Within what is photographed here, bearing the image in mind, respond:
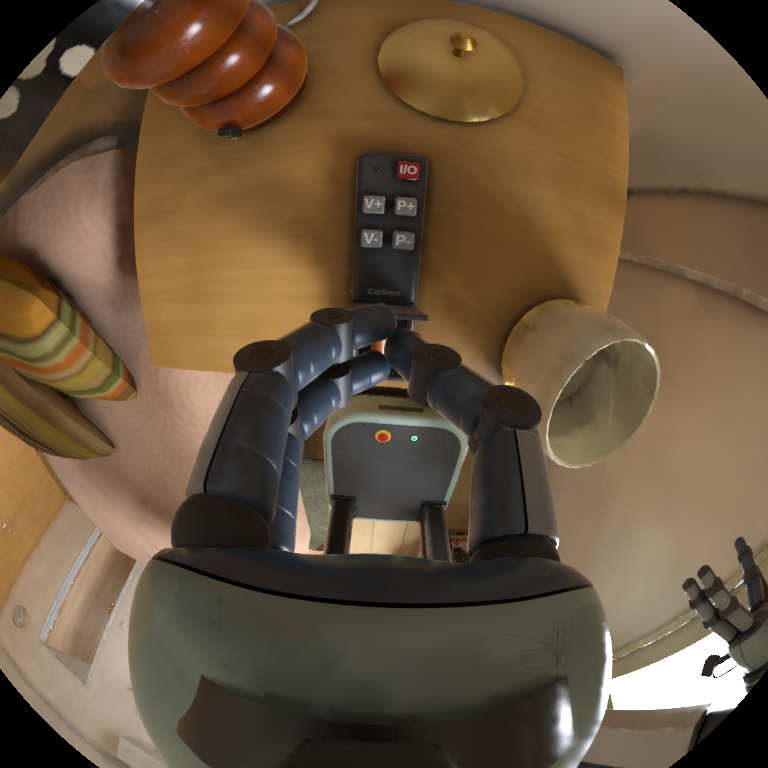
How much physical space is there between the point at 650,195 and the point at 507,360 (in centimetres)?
69.2

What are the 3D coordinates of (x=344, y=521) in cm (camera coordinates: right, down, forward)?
(-14.0, 48.9, 93.9)

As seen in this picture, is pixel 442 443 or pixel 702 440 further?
pixel 442 443

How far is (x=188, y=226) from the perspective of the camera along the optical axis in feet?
0.63

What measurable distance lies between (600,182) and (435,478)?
37.96 inches

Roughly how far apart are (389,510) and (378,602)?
1.15m

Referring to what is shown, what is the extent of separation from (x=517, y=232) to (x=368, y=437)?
0.77m

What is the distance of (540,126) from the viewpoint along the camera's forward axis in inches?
5.72

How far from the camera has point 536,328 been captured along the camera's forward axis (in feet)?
0.63

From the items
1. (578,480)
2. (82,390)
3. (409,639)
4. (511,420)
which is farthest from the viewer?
(578,480)

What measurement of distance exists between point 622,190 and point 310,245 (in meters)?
0.30

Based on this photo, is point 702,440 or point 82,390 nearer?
point 82,390

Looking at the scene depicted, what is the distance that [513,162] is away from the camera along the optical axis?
0.546ft

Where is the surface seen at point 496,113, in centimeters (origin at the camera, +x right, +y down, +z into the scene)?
(8.7, -21.0, 14.1)

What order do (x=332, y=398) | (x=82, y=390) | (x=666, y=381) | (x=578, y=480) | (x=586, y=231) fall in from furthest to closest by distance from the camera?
(x=578, y=480)
(x=666, y=381)
(x=82, y=390)
(x=586, y=231)
(x=332, y=398)

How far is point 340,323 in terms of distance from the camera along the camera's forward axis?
96 mm

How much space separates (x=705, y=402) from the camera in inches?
13.82

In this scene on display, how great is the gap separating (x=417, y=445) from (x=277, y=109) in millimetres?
884

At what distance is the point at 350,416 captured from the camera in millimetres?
856

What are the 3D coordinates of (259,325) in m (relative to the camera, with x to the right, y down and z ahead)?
(-0.113, -0.053, 0.241)

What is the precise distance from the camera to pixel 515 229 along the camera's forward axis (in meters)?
0.20

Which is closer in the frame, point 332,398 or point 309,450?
point 332,398

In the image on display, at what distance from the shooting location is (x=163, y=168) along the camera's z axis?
6.29 inches
